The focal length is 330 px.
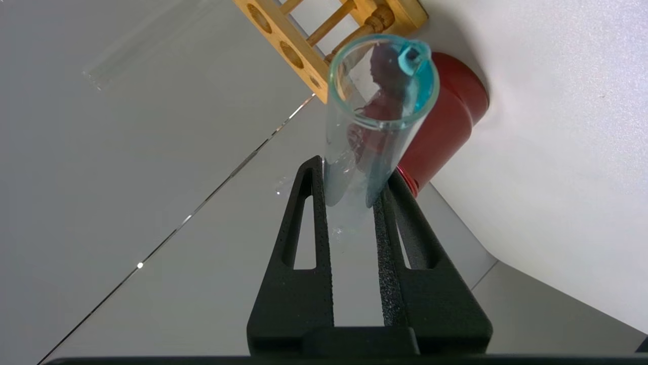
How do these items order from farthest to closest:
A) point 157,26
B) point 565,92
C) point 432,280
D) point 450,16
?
1. point 157,26
2. point 450,16
3. point 565,92
4. point 432,280

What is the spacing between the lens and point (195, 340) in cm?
45.7

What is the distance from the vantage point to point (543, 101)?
207 mm

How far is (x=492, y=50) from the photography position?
0.207 meters

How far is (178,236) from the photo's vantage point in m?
0.427

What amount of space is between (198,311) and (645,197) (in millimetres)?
479

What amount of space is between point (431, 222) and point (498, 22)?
369mm

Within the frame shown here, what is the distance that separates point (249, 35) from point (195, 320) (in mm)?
386

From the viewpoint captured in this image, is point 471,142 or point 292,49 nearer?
point 292,49

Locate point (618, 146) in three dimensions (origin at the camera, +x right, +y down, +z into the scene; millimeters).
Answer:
(174, -20, 190)

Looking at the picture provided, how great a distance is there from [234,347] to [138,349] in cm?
12.7

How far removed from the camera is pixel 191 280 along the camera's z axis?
44.0 centimetres

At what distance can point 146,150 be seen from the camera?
1.311ft

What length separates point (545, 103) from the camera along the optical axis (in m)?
0.206

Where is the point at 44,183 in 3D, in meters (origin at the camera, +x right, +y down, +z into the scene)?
(-0.325, 0.004, 0.380)

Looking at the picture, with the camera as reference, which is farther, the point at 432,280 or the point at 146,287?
the point at 146,287

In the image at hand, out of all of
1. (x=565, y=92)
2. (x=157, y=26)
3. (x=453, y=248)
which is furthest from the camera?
(x=453, y=248)

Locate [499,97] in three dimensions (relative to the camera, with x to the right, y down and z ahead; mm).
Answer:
(130, -60, 235)

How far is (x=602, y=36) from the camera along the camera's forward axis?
0.150 metres

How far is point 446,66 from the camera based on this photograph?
23.6cm

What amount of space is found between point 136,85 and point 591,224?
480mm

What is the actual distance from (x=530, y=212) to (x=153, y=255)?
17.57 inches

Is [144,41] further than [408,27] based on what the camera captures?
Yes
